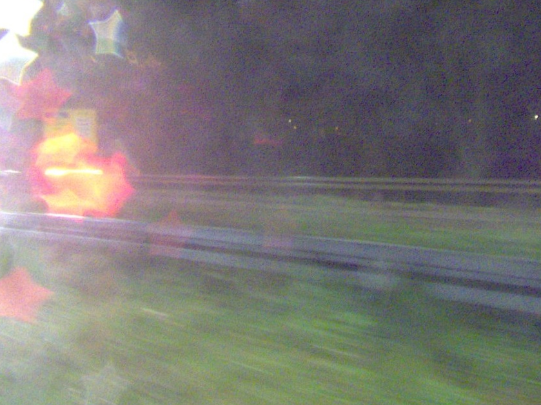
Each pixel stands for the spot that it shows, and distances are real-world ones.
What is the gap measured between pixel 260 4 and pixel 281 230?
10.8 ft

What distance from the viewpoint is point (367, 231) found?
456 centimetres

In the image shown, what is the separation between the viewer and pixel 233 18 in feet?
7.06

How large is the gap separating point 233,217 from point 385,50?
17340 mm

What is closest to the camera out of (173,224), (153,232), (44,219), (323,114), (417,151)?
(173,224)

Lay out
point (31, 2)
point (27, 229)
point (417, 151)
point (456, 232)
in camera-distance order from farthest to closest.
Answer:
point (417, 151)
point (27, 229)
point (456, 232)
point (31, 2)

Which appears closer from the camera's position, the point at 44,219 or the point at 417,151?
the point at 44,219

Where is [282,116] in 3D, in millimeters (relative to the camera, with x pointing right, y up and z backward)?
(461, 3259, -24847)

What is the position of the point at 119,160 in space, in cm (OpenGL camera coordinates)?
(-757, 211, -3279)

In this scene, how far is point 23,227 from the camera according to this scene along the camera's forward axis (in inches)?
297

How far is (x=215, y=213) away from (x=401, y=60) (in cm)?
1659

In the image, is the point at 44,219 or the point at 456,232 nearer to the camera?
the point at 456,232

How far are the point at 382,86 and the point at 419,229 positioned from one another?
17528 mm

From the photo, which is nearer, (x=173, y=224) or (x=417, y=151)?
(x=173, y=224)

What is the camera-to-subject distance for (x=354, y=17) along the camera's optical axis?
7.34ft

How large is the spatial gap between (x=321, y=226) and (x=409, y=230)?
69 cm

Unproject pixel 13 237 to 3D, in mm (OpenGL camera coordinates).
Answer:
(-3177, -410, -8200)

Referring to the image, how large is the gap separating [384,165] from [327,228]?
1602 centimetres

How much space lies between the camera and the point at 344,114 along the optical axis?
984 inches

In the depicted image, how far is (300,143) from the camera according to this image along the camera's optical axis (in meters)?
24.1

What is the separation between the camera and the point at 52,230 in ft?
23.1

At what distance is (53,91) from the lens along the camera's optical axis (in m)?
1.75

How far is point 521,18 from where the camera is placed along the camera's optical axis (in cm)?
1522
